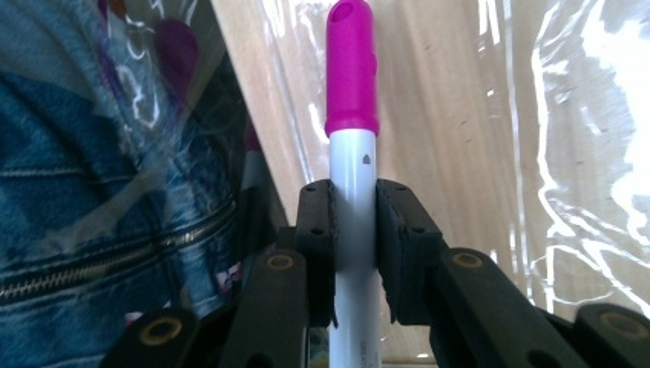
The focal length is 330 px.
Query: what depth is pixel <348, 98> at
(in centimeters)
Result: 11.0 centimeters from the camera.
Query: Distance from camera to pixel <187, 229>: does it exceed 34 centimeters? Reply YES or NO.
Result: NO
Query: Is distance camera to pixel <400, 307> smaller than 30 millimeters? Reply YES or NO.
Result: NO
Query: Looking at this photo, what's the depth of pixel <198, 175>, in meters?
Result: Pixel <198, 175> sits about 0.232 meters away.
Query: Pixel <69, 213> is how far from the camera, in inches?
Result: It's roughly 6.8 inches from the lens.
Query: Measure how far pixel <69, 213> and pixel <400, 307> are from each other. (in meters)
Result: 0.179 meters or so.
